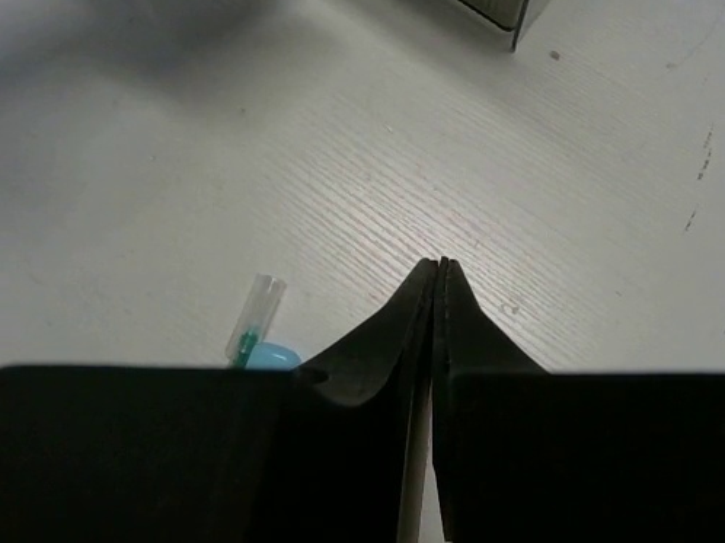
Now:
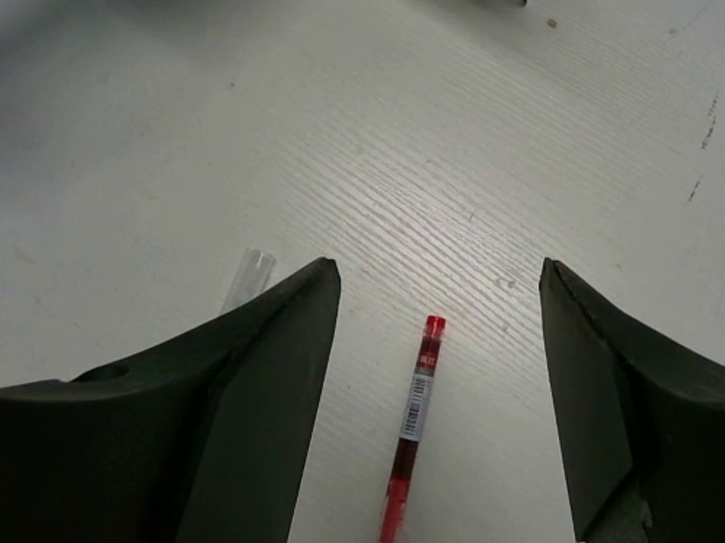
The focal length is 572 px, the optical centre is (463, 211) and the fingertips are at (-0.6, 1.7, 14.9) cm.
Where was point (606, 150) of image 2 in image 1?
[606, 180]
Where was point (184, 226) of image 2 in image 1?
[196, 250]
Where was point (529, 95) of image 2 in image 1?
[532, 125]
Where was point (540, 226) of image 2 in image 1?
[544, 253]
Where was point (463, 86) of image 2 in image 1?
[468, 117]
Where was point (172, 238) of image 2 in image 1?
[184, 262]
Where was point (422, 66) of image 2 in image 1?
[429, 97]
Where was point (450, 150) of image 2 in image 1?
[456, 178]
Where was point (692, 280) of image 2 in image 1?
[689, 307]
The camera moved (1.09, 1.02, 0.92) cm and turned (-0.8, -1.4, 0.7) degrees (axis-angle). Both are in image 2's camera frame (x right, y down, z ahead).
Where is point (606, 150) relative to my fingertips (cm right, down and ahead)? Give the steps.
Same point in image 1: (606, 180)
Lens distortion: small
Corrected for the turn = (606, 180) rotated by (0.8, 1.4, -0.7) degrees = (621, 170)
Disparity in y = 170 - 150 = 20 px
Pixels from centre = 170 - 211 = -41 px
Depth = (focal length * move down - pixels from centre * move ahead) / disparity = (572 * 1.02 - (-41) * 0.92) / 20 = (583.44 - (-37.72)) / 20 = 621.16 / 20 = 31.1 cm
Right of the camera = (x - centre x) * depth / focal length = (606 - 463) * 31.1 / 572 = 7.8 cm
Down from the camera = (y - centre y) * depth / focal length = (150 - 211) * 31.1 / 572 = -3.3 cm
Offset = (right, down, depth) - fingertips = (7.8, -3.3, 31.1) - (-0.6, 1.7, 14.9) = (8.4, -5.0, 16.2) cm
Would closing now pinch that exact spot? no
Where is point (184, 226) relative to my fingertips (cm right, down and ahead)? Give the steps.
Same point in image 1: (196, 250)
Lens distortion: small
Corrected for the turn = (196, 250) rotated by (0.8, 1.4, -0.7) degrees = (213, 245)
Disparity in x = 213 - 184 = 29 px
Pixels from centre = 213 - 463 = -250 px
Depth = (focal length * move right - pixels from centre * move ahead) / disparity = (572 * 1.09 - (-250) * 0.92) / 29 = (623.48 - (-230)) / 29 = 853.48 / 29 = 29.4 cm
Right of the camera ~ -14.5 cm
Down from the camera ~ 0.8 cm
Offset = (right, down, depth) - fingertips = (-14.5, 0.8, 29.4) - (-0.6, 1.7, 14.9) = (-13.9, -0.9, 14.5) cm
Would closing now pinch that exact spot? no
